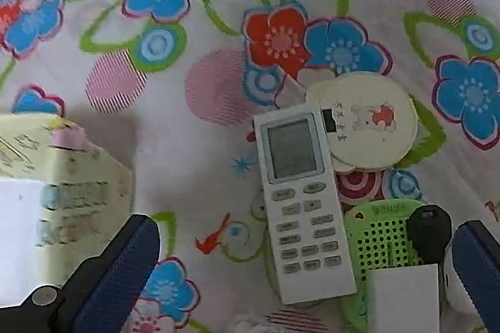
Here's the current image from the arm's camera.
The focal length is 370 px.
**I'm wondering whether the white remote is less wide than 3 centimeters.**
no

